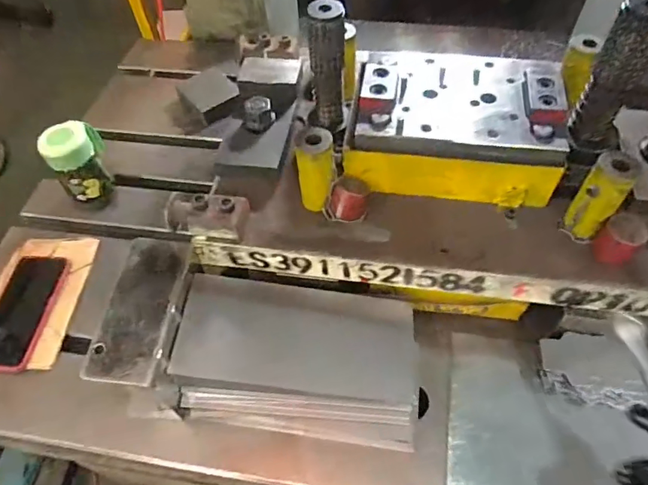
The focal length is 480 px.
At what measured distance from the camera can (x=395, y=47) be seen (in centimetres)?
129.7

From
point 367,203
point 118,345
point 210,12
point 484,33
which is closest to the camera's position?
point 118,345

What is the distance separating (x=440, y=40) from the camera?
51.03 inches

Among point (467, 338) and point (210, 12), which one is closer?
point (467, 338)

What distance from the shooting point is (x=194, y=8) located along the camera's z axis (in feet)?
3.184

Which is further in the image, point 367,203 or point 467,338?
point 467,338

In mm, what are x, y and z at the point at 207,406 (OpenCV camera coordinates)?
(-133, 187, 546)

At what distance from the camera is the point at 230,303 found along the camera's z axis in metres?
0.550

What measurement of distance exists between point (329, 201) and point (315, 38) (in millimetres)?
175

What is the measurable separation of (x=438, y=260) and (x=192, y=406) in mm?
323

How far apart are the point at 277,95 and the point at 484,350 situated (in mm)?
433

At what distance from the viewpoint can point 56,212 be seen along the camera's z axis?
740 mm

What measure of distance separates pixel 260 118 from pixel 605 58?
15.11 inches

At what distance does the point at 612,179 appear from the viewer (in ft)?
1.505

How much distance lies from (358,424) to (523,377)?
0.205 metres

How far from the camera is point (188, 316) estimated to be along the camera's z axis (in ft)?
1.723

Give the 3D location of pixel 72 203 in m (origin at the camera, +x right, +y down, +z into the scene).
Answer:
(-0.396, -0.061, 0.755)

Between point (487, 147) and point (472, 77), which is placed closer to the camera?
point (487, 147)

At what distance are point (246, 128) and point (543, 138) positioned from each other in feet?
1.152

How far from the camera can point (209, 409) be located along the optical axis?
0.546 m

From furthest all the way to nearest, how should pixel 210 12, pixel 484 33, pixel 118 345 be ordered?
pixel 484 33, pixel 210 12, pixel 118 345

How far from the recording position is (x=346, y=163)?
54.9cm

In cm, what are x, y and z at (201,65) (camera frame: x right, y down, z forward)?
(-25.2, -36.6, 98.6)
